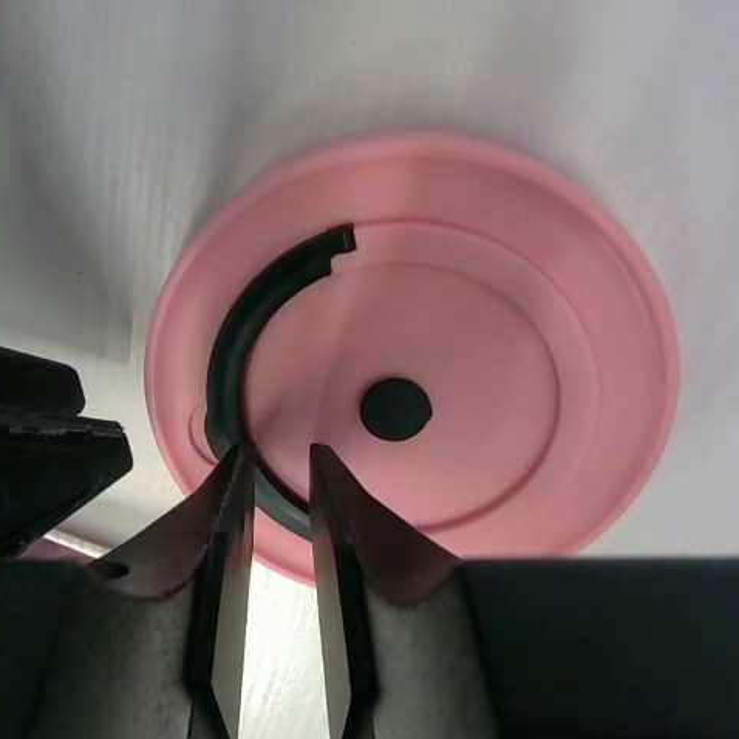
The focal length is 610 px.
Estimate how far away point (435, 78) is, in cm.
12.7
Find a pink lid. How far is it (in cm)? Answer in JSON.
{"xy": [492, 289], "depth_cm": 13.1}
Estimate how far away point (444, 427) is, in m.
0.147
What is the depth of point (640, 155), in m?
0.128
